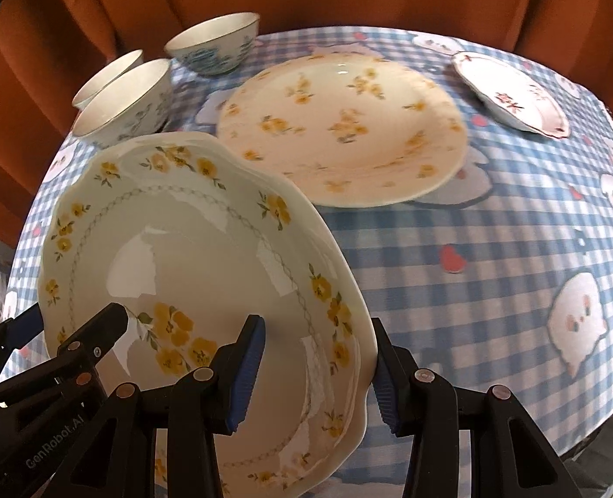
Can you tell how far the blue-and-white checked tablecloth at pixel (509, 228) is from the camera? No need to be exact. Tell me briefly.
Maybe 17 cm.
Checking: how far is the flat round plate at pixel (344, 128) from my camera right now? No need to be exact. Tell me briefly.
Depth: 21 cm.
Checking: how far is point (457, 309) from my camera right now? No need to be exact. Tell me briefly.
Around 15 cm.
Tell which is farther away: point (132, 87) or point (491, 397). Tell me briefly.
I'd go with point (132, 87).
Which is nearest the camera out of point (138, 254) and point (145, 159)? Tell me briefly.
It's point (145, 159).
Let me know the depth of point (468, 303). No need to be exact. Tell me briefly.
Around 15 cm.
